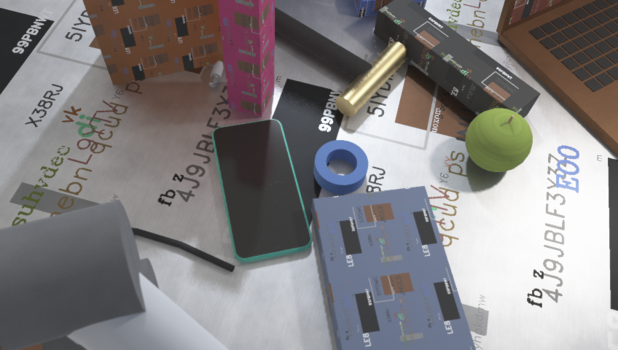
- i need the depth for the box at column 452, row 60
(Unit: inches)
= 24.9
- Please report the distance between the lens and the spot at column 308, row 25. (Unit: inches)
= 27.7
- So how far away from us is the hammer at column 345, row 61 in this picture in inches?
= 25.4
- What's the straight distance from the spot at column 365, row 266 over to the box at column 452, row 60 in inches?
= 10.5
